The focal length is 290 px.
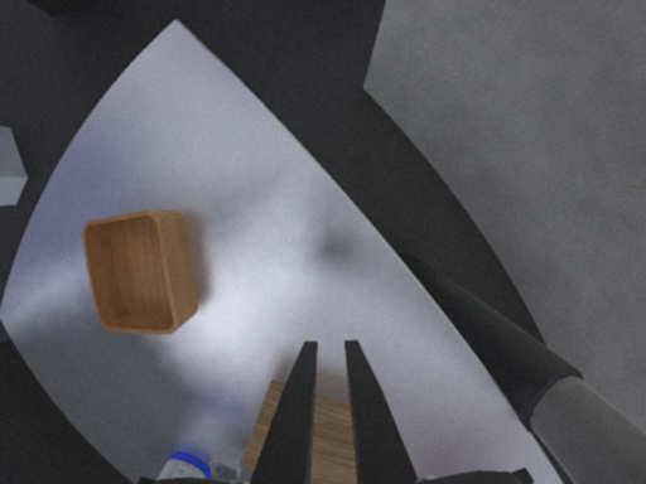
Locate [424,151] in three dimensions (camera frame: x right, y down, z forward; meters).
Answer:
(0.356, -0.316, 0.958)

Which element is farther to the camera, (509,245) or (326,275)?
(509,245)

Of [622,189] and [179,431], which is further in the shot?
[622,189]

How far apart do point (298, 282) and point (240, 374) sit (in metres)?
0.106

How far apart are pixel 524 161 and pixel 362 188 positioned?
0.585 m

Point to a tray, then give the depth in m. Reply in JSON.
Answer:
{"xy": [140, 271], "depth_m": 0.229}

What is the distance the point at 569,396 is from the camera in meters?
0.188

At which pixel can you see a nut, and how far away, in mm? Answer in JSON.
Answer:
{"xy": [227, 463], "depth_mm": 244}

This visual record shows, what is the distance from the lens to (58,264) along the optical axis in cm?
23.7

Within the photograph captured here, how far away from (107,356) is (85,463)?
373 mm

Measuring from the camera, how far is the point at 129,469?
27.6cm

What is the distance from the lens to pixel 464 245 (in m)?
1.024

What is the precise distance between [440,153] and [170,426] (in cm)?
94.0

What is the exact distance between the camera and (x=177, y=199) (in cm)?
22.3

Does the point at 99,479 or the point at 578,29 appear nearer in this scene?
the point at 578,29

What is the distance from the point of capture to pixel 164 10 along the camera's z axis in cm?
92.7

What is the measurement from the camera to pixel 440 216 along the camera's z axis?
1.014 metres

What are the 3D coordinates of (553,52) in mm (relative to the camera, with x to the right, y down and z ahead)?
(308, -254, 249)

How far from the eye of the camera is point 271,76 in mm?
968
